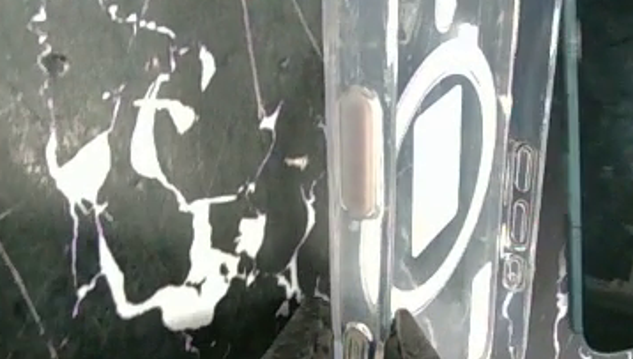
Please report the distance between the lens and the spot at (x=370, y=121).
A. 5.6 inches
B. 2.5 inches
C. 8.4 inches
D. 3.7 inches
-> A
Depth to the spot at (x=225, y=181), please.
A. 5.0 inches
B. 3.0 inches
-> A
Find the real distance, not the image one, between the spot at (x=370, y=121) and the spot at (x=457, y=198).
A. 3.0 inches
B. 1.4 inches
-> B
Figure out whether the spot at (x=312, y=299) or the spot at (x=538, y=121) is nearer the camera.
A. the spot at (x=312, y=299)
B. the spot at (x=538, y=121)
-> A
